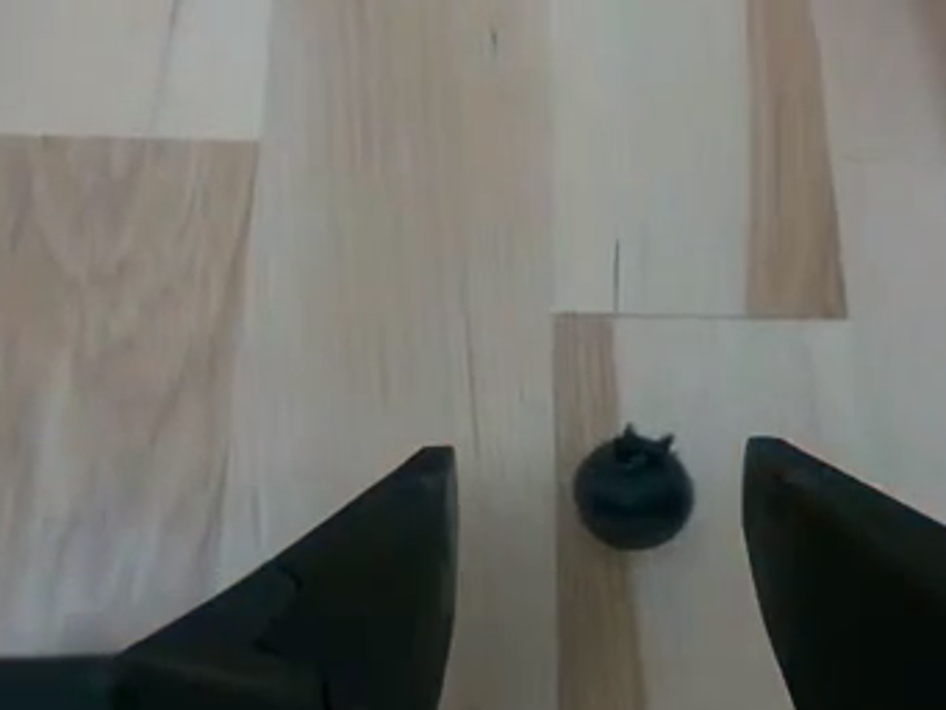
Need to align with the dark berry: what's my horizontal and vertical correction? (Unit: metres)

0.005 metres right, 0.003 metres down

